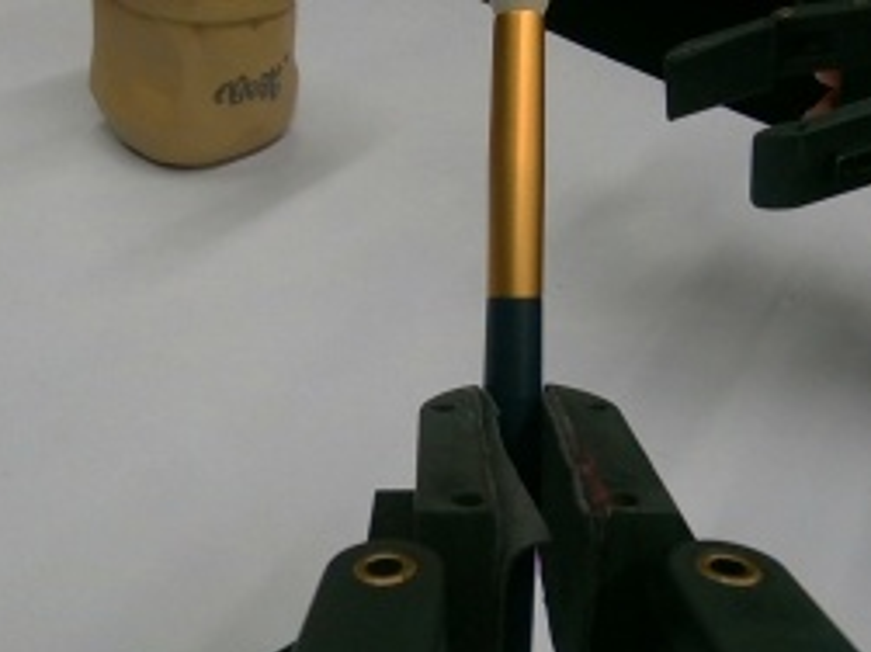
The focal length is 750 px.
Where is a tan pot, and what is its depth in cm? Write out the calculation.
Position in the image: (196, 74)
Opposite edges: (91, 83), (296, 83)
Span in pixels = 296 - 91 = 205 px
Actual span ~ 8.1 cm
Depth = focal length * actual span / span in pixels = 750 * 8.1 / 205 = 29.6 cm
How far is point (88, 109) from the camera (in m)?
0.332
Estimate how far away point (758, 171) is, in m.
0.207
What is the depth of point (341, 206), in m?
0.318
